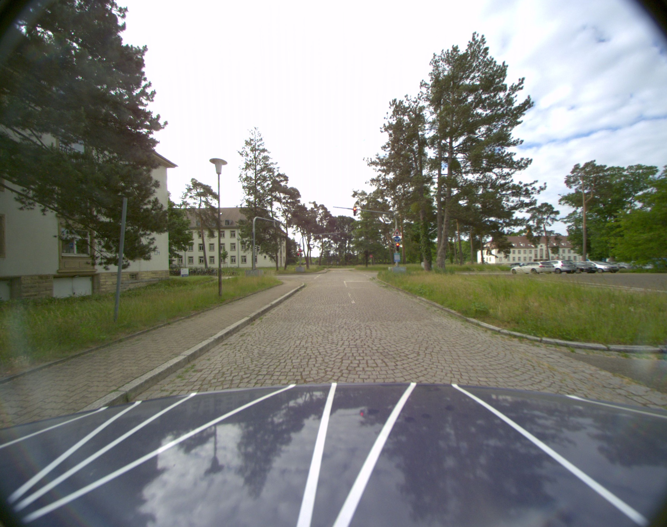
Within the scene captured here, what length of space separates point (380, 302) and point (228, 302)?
20.1 feet

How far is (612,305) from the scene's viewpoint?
5980mm

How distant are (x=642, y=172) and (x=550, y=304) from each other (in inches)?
3570

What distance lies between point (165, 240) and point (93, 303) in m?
18.5

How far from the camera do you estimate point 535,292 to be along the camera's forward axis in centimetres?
789

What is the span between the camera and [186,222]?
35.9 meters

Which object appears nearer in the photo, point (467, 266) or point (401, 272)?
point (401, 272)

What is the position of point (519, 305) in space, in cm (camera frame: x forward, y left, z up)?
(702, -555, -118)

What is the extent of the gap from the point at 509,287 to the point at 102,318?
11594 millimetres

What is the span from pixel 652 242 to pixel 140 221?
4017 cm

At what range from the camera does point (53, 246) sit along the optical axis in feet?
47.1

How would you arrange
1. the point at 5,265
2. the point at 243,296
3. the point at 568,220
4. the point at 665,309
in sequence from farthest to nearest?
the point at 568,220 > the point at 5,265 > the point at 243,296 > the point at 665,309

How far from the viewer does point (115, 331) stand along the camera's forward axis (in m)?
4.98

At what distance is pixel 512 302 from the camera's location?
7.83 meters

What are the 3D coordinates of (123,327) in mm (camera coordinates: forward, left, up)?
(5288, 4782, -1383)

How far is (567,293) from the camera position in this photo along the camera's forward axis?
22.7 feet

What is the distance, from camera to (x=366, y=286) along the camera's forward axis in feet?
53.0

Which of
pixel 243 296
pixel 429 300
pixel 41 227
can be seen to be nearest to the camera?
pixel 429 300

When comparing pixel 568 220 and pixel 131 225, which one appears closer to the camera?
pixel 131 225

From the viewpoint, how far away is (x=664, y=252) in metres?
20.9

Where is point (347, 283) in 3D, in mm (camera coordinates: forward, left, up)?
(17439, -930, -1335)

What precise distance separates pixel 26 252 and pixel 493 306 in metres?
22.9
